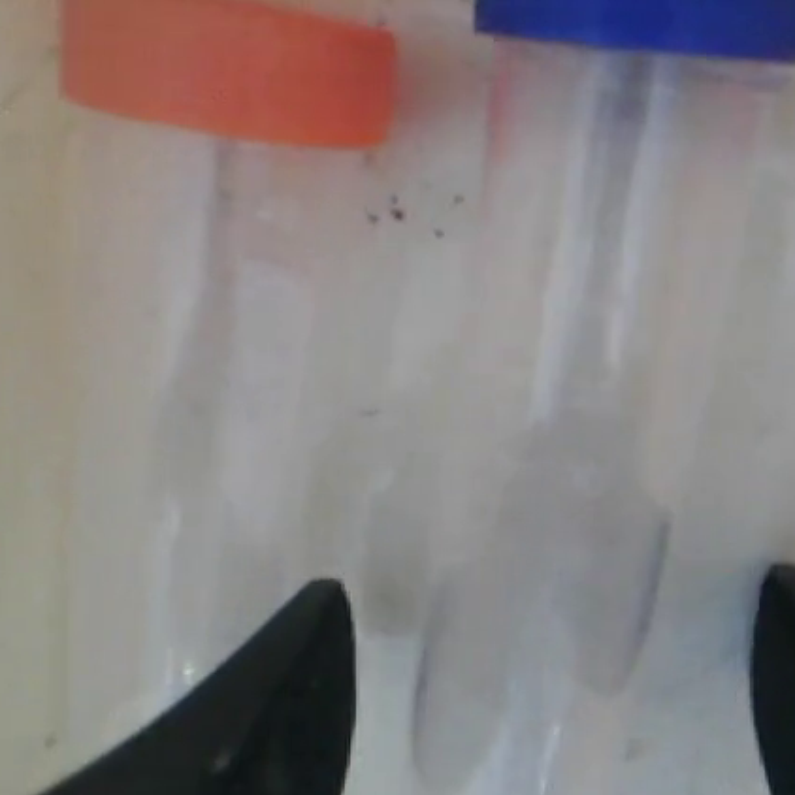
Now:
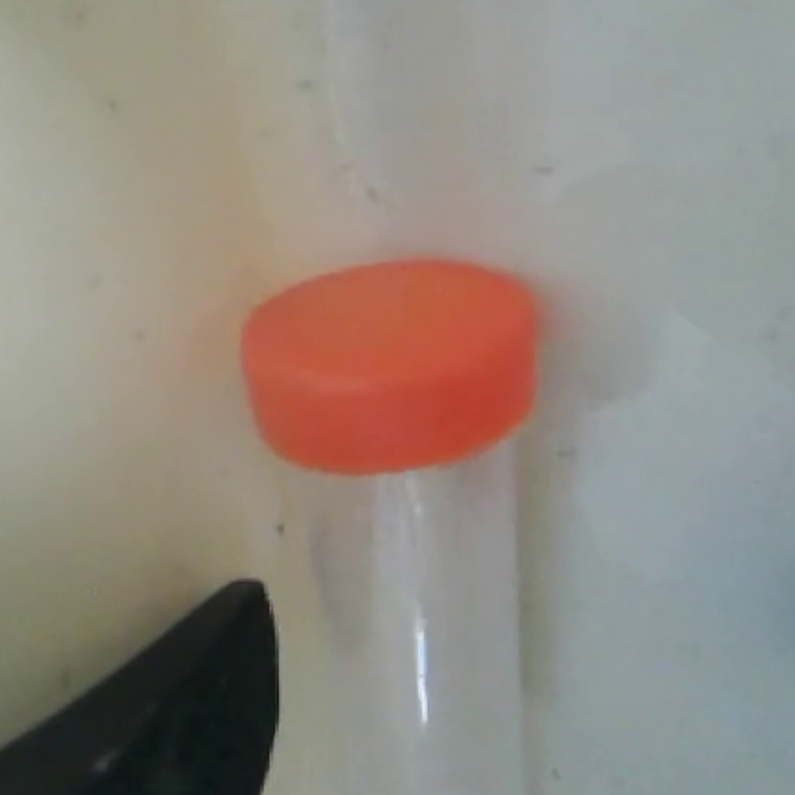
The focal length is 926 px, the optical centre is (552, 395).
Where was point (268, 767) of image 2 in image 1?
on the gripper
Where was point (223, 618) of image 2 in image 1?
on the gripper
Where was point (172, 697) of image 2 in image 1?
on the gripper
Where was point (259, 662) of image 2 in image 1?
on the gripper
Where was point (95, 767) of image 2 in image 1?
on the gripper
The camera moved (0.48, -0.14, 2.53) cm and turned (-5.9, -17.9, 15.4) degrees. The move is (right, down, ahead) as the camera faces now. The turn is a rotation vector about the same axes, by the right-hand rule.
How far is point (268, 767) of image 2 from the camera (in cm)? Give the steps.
Same point in image 1: it moves with the camera, so can't triangulate
Depth ≈ 10.4 cm
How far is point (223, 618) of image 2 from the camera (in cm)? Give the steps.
Same point in image 1: it moves with the camera, so can't triangulate
Depth ≈ 10.1 cm
